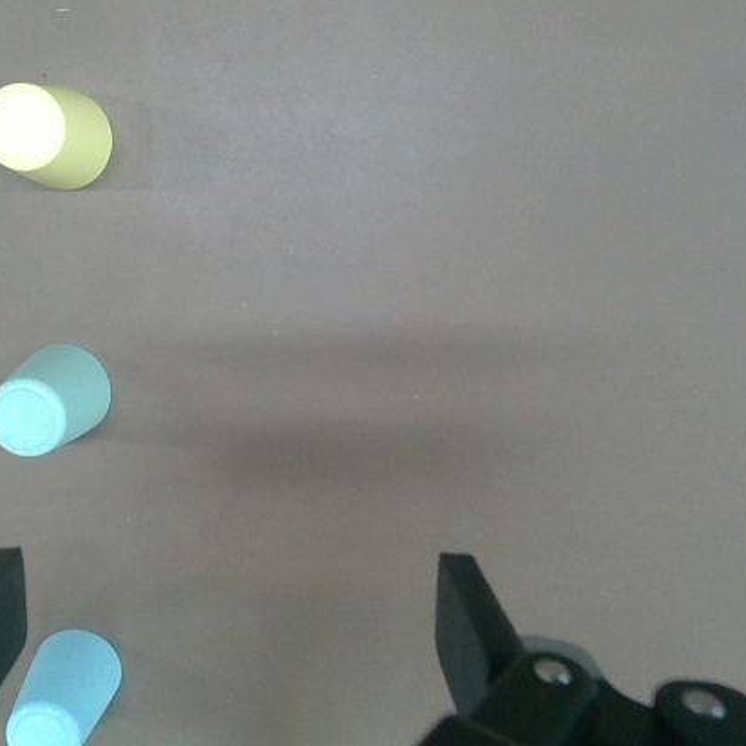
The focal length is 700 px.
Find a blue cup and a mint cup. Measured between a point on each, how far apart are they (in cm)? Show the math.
Blue cup: at (66, 694), depth ≈ 50.4 cm
Mint cup: at (47, 399), depth ≈ 48.0 cm
Difference across the image ≈ 21.7 cm
Depth difference = 50.4 - 48.0 = 2.4 cm
Distance = √(difference across the image² + depth difference²) = √(21.7² + 2.4²) = 21.8 cm
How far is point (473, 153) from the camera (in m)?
0.530
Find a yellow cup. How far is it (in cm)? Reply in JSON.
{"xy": [47, 136], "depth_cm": 44.3}
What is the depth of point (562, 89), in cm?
52.2
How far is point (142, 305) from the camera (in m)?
0.554
